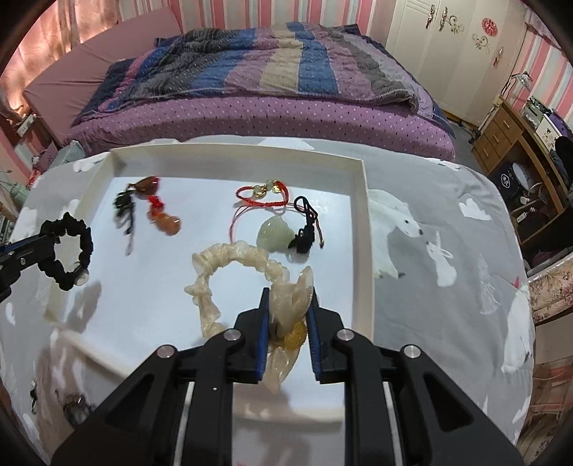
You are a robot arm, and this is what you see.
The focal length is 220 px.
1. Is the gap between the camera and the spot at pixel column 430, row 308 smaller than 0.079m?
no
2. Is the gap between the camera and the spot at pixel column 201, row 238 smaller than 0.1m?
no
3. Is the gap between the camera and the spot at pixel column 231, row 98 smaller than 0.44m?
no
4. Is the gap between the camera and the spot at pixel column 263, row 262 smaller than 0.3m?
yes
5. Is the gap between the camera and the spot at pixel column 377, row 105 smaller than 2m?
yes
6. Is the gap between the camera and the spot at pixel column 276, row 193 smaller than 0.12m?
no
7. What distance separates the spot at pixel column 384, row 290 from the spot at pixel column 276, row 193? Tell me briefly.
Somewhere around 0.145m.
